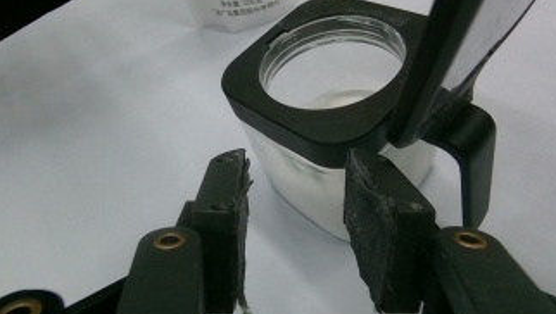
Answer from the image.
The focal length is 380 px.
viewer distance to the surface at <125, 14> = 39.9 cm
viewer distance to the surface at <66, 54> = 37.8 cm
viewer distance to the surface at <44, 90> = 34.6 cm
